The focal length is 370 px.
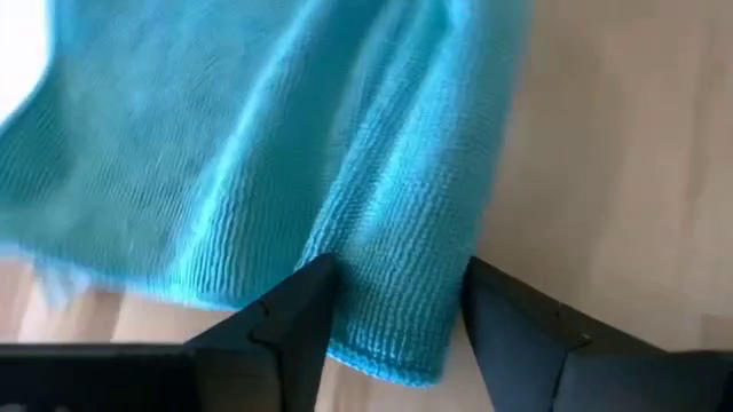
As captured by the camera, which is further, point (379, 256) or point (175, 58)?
point (175, 58)

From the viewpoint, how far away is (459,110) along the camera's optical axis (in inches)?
4.26

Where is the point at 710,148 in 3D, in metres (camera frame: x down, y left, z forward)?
(-0.018, -0.099, 0.107)

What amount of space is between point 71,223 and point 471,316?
0.14 meters

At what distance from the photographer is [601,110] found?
11.4 cm

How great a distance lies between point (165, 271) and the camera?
0.402 ft

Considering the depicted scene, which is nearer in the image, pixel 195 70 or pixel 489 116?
pixel 489 116

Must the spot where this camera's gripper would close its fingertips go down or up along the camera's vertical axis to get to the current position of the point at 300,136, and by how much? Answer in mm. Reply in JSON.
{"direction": "up", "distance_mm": 43}

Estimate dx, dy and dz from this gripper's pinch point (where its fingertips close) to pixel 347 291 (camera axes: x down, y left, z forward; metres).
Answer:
(0.003, 0.016, -0.008)

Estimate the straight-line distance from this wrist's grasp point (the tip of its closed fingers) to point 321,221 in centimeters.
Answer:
2.9

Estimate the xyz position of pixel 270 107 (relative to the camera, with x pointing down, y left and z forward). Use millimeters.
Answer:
(-34, 32, 121)

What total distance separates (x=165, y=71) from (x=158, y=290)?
8.3cm

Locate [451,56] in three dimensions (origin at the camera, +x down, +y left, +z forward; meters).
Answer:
(-0.047, -0.025, 0.113)

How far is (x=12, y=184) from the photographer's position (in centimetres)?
13.2

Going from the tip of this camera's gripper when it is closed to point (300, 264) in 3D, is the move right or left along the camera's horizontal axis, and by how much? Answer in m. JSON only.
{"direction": "left", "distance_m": 0.030}

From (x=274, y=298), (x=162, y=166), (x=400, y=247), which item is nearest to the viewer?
(x=274, y=298)

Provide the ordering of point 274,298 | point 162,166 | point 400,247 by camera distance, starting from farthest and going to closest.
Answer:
point 162,166
point 400,247
point 274,298

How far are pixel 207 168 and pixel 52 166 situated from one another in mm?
61

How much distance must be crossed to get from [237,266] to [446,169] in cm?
6.7

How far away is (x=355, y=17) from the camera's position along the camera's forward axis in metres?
0.13

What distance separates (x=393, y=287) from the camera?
0.10 meters

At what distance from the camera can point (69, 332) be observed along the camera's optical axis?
0.462 ft

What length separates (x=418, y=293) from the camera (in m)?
0.10

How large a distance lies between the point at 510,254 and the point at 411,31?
3.13 inches

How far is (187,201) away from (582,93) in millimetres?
135

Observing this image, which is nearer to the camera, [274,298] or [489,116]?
[274,298]

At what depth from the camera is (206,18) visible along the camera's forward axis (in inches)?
5.66
